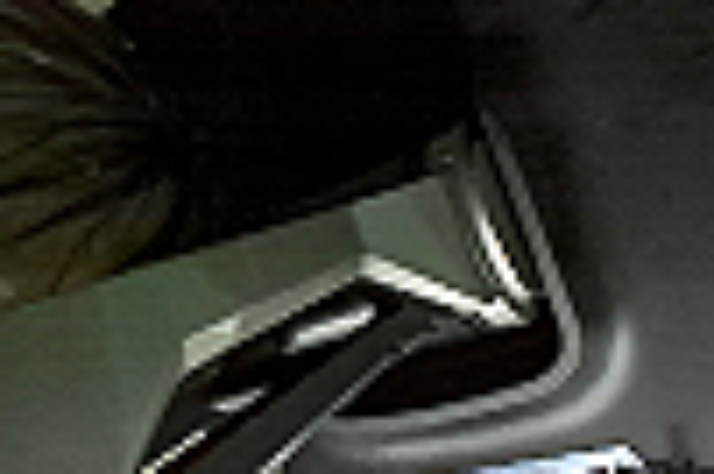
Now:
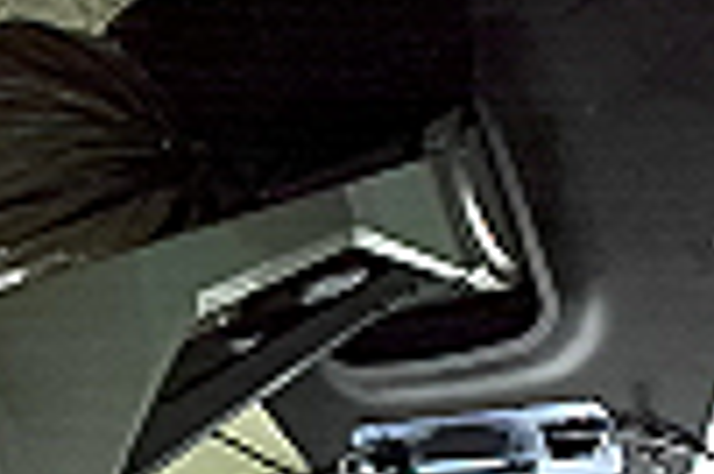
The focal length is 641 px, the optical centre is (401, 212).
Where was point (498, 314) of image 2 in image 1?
[515, 353]
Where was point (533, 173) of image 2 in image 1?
[547, 192]
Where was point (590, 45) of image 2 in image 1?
[601, 52]
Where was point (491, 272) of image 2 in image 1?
[510, 305]
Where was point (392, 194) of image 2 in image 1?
[401, 216]
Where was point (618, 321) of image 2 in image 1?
[649, 356]
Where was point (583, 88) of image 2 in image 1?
[596, 98]
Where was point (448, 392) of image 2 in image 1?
[456, 445]
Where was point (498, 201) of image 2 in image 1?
[511, 223]
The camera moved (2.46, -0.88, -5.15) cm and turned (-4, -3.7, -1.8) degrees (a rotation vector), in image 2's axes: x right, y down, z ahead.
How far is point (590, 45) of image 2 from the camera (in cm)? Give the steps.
In image 1: (601, 52)
Lens distortion: small
Without the rotation = (601, 52) rotated by (4, 3.7, 1.8) degrees = (658, 7)
Shift in x = 658 − 590 = 68 px
Pixels from centre = 658 − 401 = 257 px
Depth = (focal length × move right − pixels from centre × move ahead) ÷ shift = (641 × 2.46 − 257 × (-5.15)) ÷ 68 = (1576.86 − (-1323.55)) ÷ 68 = 2900.41 ÷ 68 = 42.7 cm
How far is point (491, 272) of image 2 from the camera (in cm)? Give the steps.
In image 1: (510, 305)
Lens distortion: small
Without the rotation = (510, 305) rotated by (4, 3.7, 1.8) degrees = (550, 265)
Shift in x = 550 − 491 = 59 px
Pixels from centre = 550 − 401 = 149 px
Depth = (focal length × move right − pixels from centre × move ahead) ÷ shift = (641 × 2.46 − 149 × (-5.15)) ÷ 59 = (1576.86 − (-767.35)) ÷ 59 = 2344.21 ÷ 59 = 39.7 cm
